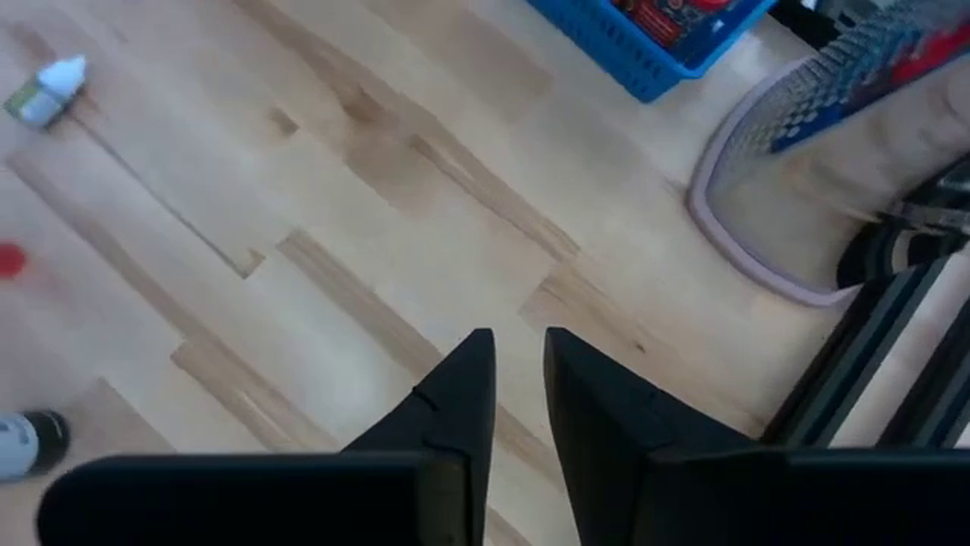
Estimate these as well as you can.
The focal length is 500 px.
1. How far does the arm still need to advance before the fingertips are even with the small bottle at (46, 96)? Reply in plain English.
The small bottle at (46, 96): 19.9 centimetres.
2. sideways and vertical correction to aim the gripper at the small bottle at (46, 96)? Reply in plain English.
Slide 25.9 centimetres left and 5.0 centimetres up.
